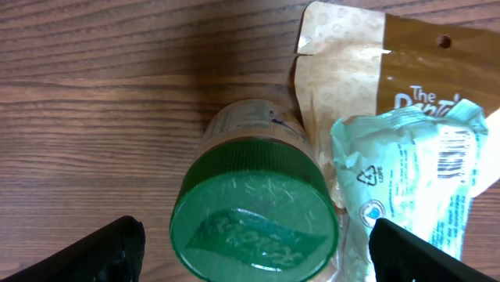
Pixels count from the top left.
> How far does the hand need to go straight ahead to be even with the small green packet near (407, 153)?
30mm
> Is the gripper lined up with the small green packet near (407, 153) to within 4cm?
no
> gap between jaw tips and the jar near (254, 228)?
3mm
